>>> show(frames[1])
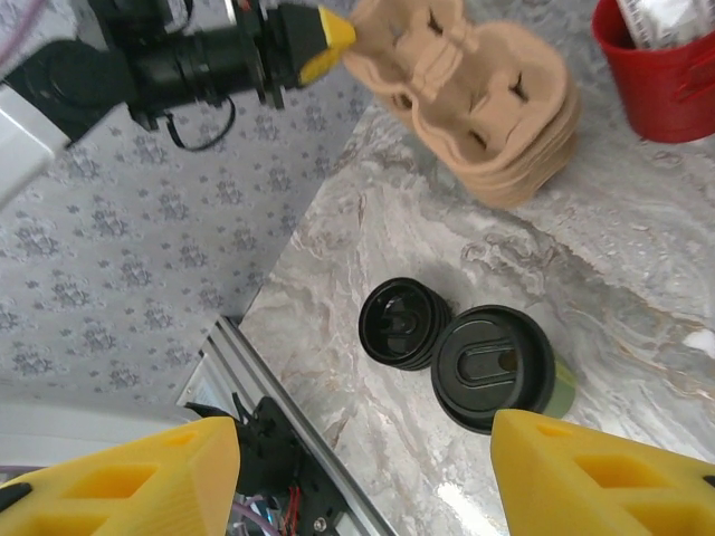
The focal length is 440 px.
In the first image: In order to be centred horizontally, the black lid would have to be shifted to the left.
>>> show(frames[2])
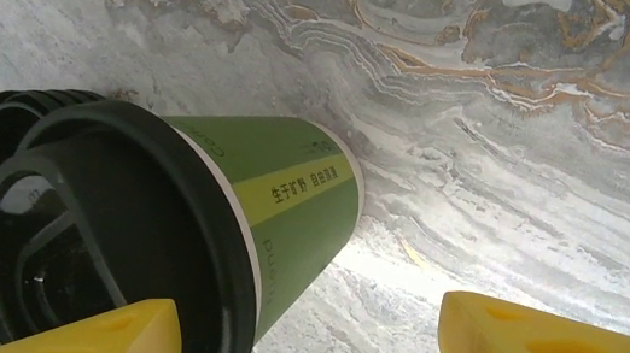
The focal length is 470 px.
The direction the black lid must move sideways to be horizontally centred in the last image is right.
